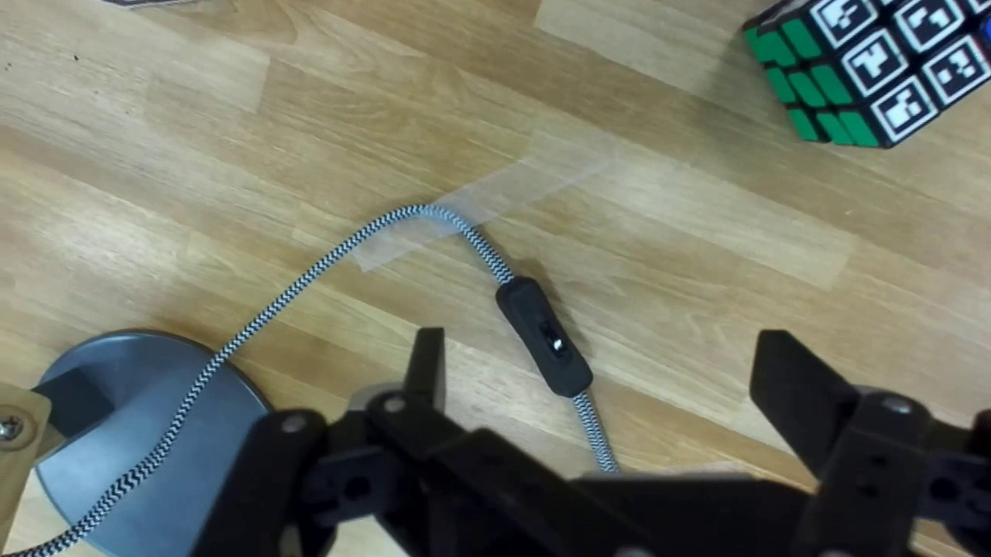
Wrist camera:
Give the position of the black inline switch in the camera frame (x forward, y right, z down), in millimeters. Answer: (245, 11, 7)
